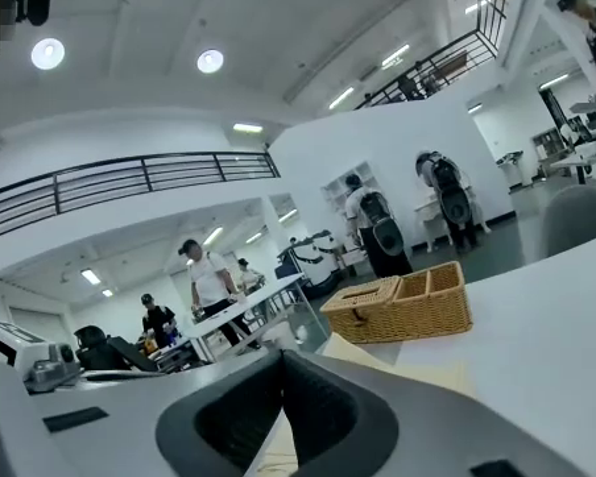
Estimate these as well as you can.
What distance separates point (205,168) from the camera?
Roughly 3.742 m from the viewpoint.

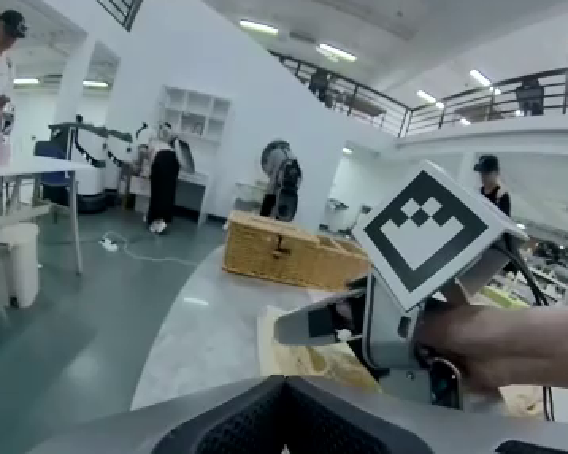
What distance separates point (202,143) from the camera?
Roughly 3.530 m from the viewpoint.

